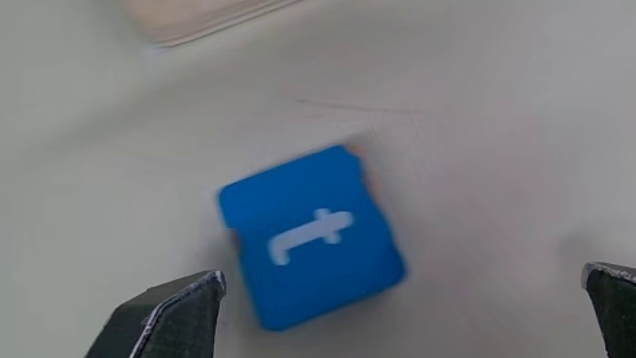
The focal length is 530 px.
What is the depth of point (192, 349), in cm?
8.2
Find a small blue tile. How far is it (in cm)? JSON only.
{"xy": [319, 250], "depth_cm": 10.4}
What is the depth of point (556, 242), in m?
0.11
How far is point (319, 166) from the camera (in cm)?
10.9
